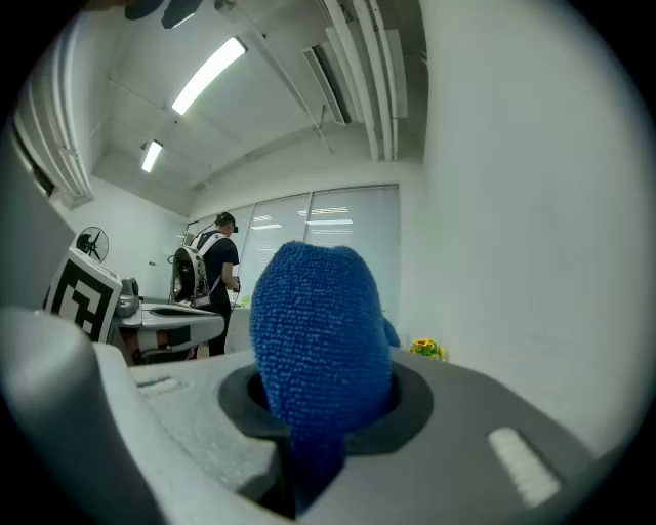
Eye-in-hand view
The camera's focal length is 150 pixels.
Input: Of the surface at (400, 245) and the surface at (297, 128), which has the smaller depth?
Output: The surface at (400, 245).
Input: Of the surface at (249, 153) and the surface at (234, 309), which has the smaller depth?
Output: The surface at (234, 309).
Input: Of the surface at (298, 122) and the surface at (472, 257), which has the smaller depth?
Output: The surface at (472, 257).
